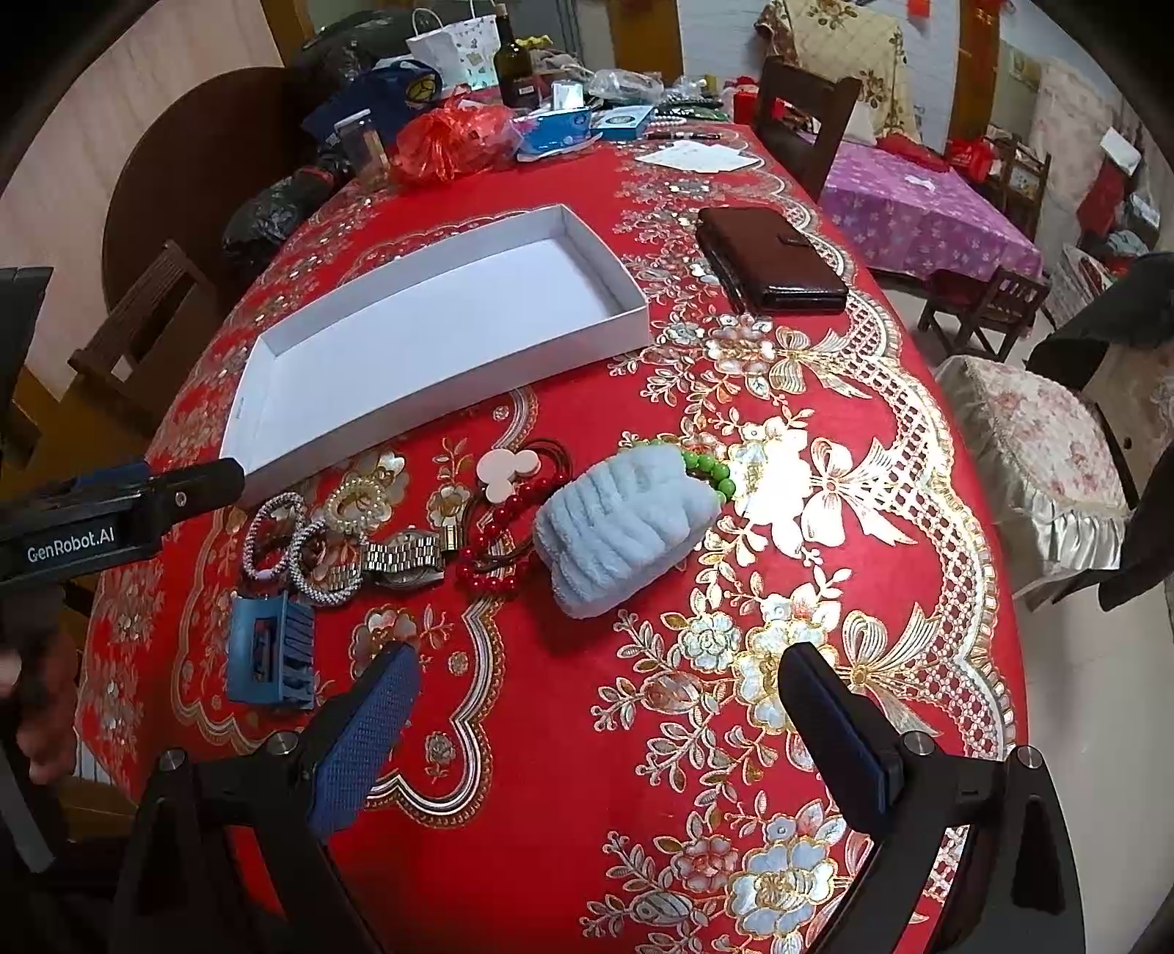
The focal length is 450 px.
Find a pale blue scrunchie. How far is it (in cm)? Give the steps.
Pixel: (633, 514)
Opposite edges: (551, 574), (688, 477)
Size in the image = √((688 - 551)² + (574 - 477)²) = 168 px
Physical size ≈ 6.9 cm
Distance = focal length × physical size / size in the image = 450 × 6.9 / 168 = 18.5 cm
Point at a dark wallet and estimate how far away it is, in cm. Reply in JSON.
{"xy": [768, 269], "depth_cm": 29.1}
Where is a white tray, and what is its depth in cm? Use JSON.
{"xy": [519, 299], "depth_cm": 33.0}
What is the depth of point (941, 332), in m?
1.186
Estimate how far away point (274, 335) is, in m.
0.351
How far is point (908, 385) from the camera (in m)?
0.249
